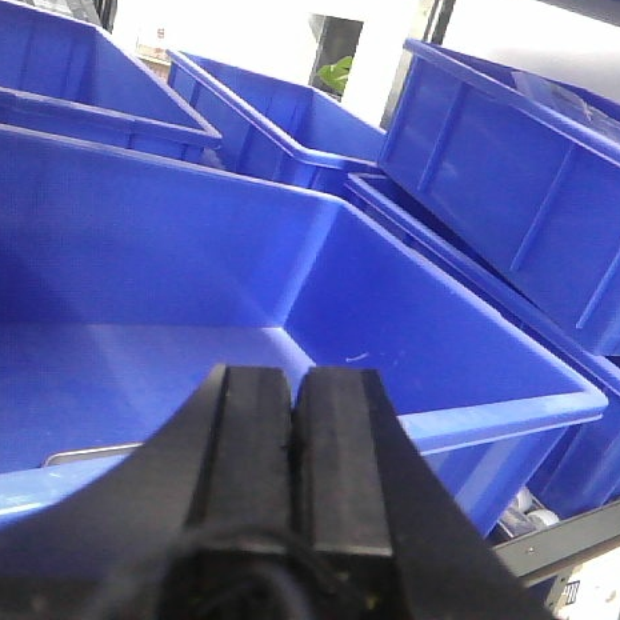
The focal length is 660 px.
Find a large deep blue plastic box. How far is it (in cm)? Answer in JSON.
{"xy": [598, 232], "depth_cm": 59.5}
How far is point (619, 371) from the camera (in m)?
0.589
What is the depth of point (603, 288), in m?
0.591
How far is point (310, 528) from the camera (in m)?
0.078
